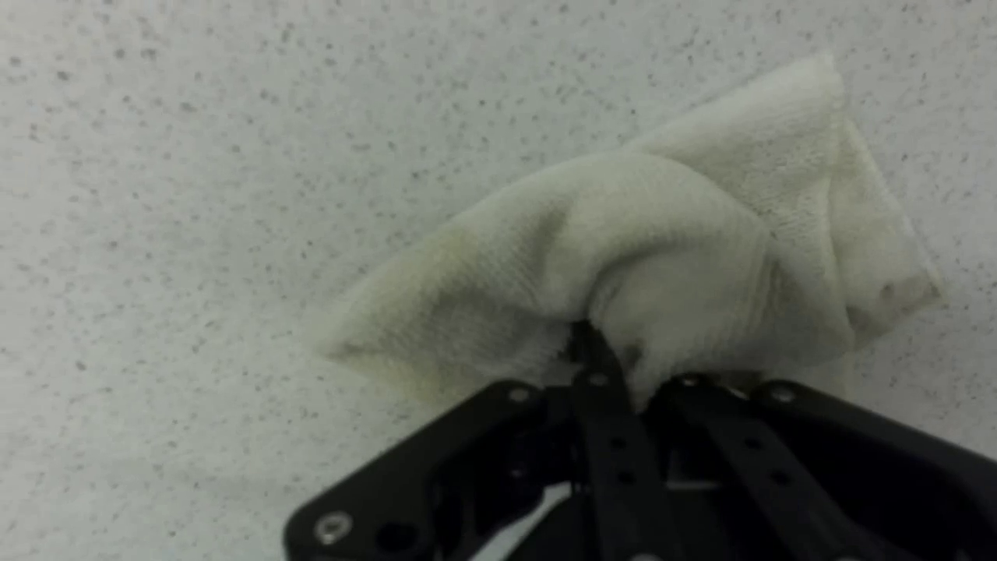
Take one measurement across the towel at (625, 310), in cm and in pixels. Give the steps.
Actual size ≈ 15.0 cm
Opposite edges: (422, 398), (892, 197)
Size in the image = √((892 - 422)² + (398 - 197)²) = 511 px
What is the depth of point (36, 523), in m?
0.19
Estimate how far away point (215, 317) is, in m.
0.16
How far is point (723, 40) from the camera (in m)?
0.15
